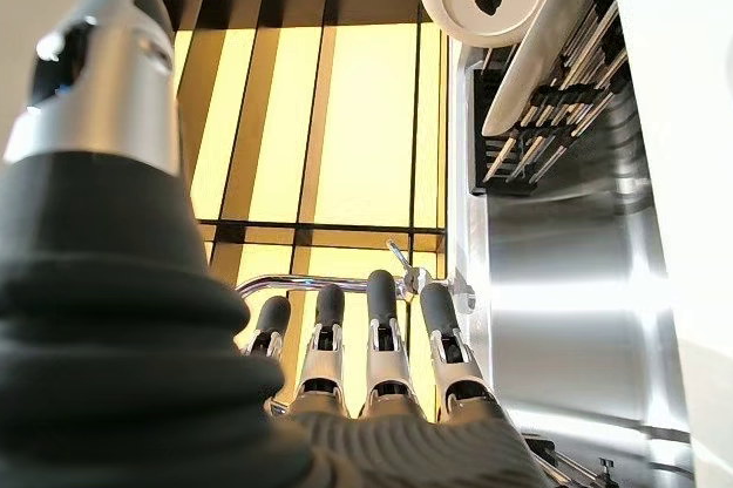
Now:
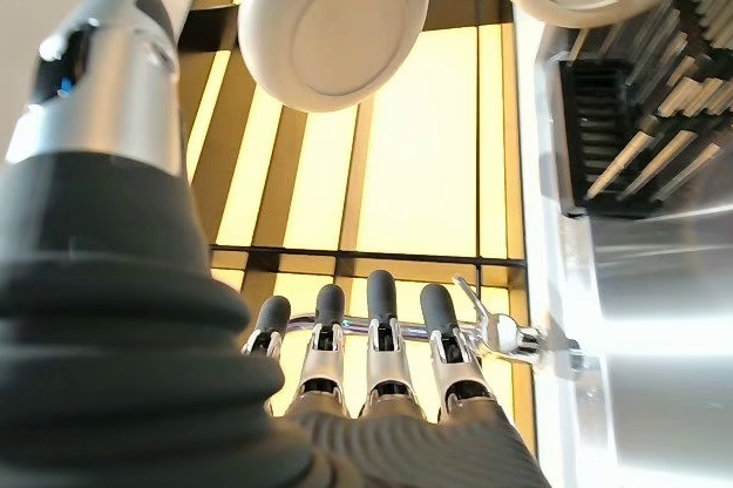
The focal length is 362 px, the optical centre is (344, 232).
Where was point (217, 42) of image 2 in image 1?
[178, 22]
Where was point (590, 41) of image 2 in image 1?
[498, 55]
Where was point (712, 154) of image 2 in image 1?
[562, 152]
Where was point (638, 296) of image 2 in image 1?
[510, 251]
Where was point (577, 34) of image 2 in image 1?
[486, 49]
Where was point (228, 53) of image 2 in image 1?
[189, 33]
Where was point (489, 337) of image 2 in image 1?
[413, 288]
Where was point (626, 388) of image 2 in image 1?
[497, 314]
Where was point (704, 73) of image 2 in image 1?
[541, 99]
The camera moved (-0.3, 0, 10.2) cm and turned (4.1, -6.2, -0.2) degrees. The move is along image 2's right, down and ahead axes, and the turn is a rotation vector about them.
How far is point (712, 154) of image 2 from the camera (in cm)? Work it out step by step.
Same point in image 1: (562, 152)
Lens distortion: too large to triangulate
Depth by eye: about 30.1 cm
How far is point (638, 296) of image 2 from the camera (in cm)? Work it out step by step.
Same point in image 1: (510, 251)
Lens distortion: too large to triangulate
Depth by eye: about 31.8 cm
